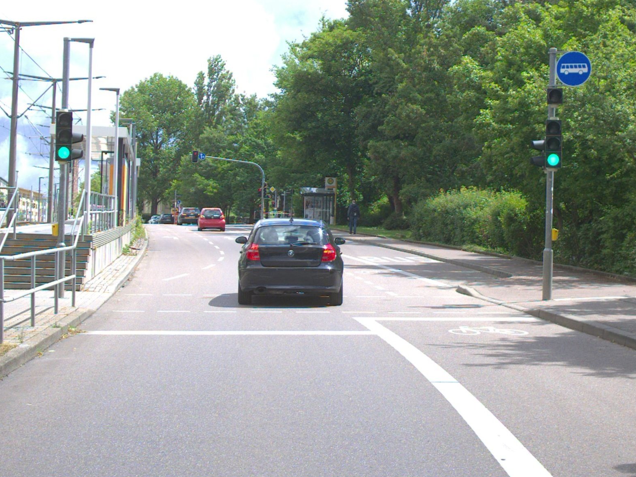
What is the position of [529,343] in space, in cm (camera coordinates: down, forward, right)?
(124, 1668, 253)

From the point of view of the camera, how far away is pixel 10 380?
40.4 ft

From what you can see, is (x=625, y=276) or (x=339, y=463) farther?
(x=625, y=276)

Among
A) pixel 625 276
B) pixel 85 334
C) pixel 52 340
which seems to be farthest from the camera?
pixel 625 276

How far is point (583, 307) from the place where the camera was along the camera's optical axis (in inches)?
857

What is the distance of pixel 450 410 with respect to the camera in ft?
35.5

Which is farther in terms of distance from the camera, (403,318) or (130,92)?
(130,92)

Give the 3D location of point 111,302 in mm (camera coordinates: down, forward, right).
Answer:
(1023, 22393, -3311)

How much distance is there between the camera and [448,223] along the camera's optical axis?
58.1 meters

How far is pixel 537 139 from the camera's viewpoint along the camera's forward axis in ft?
113

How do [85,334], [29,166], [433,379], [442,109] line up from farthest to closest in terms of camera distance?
[442,109] > [29,166] > [85,334] > [433,379]

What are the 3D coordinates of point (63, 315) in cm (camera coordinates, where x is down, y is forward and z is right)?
(101, 1845, -337)

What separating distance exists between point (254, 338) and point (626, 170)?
58.6 ft

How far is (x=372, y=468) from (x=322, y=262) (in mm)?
13268

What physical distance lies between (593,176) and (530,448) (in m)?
24.5

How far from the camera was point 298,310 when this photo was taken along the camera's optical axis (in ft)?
71.1

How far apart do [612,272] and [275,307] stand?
12.4m

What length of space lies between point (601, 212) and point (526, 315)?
14.6 m

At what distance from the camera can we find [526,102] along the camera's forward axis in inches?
1326

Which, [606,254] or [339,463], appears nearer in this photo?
[339,463]

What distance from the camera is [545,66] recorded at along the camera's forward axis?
35876 millimetres

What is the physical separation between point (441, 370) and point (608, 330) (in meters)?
4.30

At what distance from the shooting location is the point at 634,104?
29.0m
